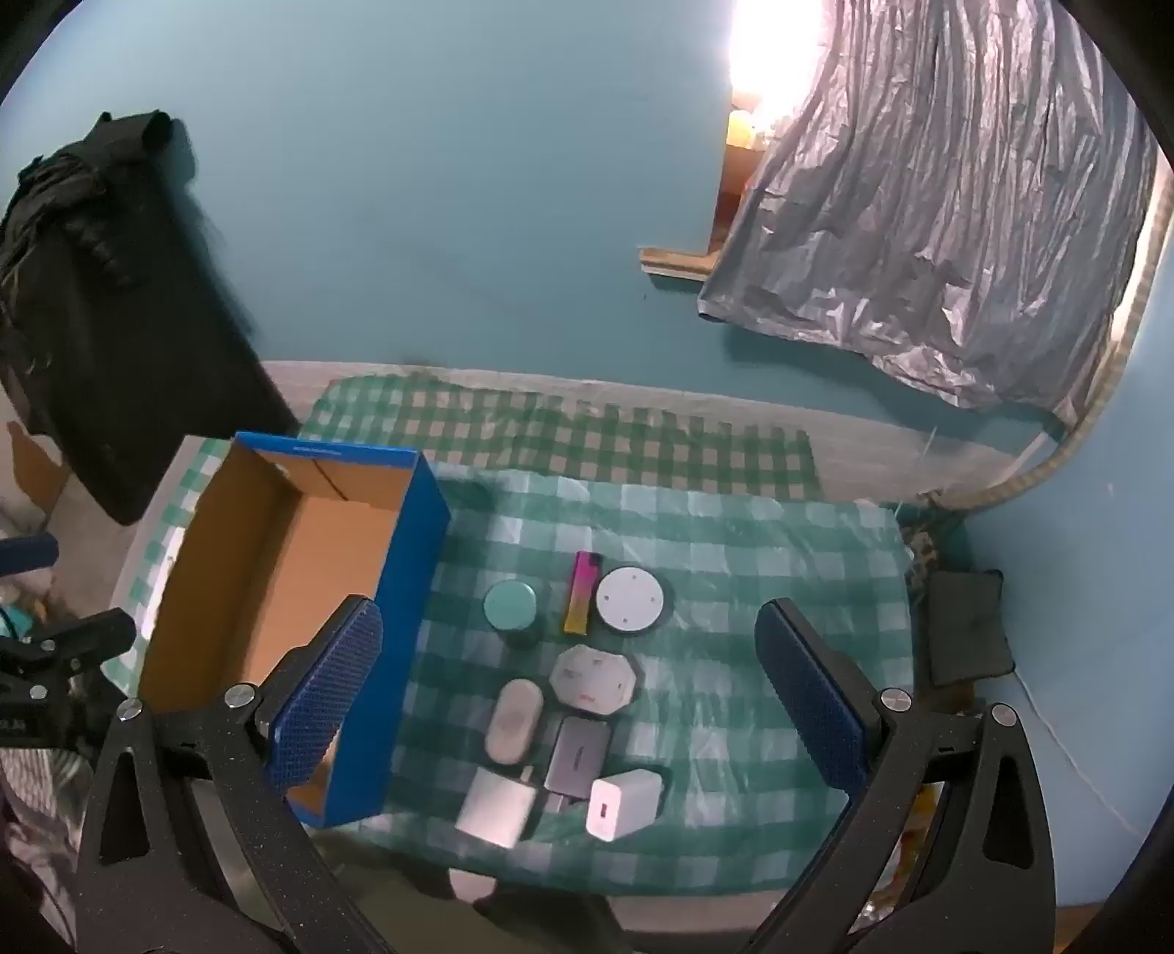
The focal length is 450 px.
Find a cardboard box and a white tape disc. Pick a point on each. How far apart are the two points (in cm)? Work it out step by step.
Cardboard box: at (295, 528), depth ≈ 43.9 cm
White tape disc: at (629, 597), depth ≈ 37.2 cm
Gap across the image ≈ 36.0 cm
Depth gap = 43.9 - 37.2 = 6.7 cm
Distance = sqrt(gap across the image^2 + depth gap^2) = sqrt(36.0^2 + 6.7^2) = 36.6 cm
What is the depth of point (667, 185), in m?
0.55
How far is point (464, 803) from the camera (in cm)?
28.0
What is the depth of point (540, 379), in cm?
94.2
